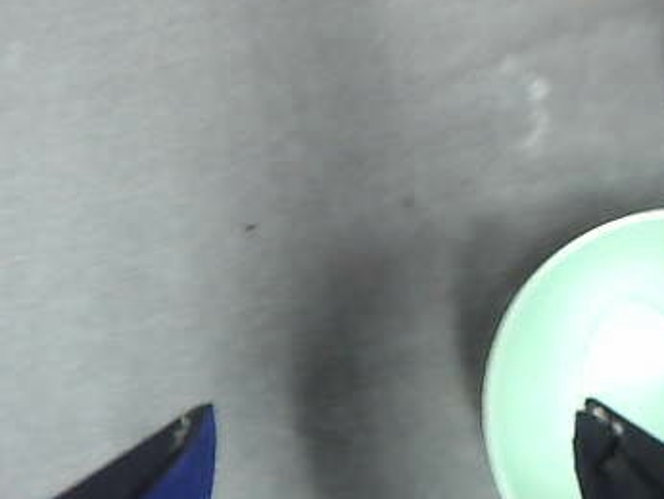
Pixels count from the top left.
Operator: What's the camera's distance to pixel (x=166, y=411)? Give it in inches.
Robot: 15.1in
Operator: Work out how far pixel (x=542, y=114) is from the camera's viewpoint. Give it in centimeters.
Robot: 41.5cm
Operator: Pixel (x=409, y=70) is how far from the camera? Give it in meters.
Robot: 0.432m
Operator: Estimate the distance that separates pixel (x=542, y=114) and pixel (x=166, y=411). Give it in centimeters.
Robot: 22.2cm
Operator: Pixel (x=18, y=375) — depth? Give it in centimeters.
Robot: 39.8cm
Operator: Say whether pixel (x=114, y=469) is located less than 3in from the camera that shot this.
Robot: no
